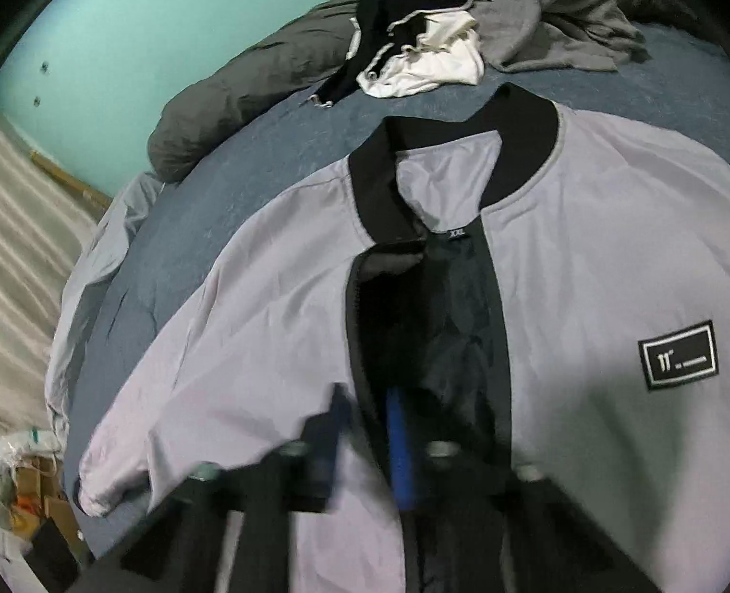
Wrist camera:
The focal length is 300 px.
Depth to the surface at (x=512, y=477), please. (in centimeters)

Approx. 6.4 centimeters

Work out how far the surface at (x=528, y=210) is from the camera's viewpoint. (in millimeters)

Approx. 148 millimeters

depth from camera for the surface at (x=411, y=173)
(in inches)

Approx. 7.8 inches

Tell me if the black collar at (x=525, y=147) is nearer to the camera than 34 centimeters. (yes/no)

Yes

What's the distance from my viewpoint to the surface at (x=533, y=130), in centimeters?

Approx. 15.6 centimeters

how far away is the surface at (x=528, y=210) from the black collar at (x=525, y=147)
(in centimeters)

Approx. 5.3 centimeters

